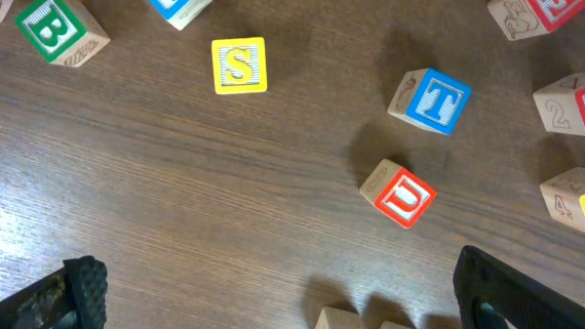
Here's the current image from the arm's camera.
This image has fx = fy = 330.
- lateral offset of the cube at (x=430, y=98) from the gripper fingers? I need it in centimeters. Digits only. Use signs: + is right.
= +9.5
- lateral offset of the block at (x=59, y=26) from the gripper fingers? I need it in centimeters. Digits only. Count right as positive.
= -11.8
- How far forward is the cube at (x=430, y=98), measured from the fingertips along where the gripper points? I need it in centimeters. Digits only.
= 12.0
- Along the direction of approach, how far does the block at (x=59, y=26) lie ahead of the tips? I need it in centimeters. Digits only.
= 12.7
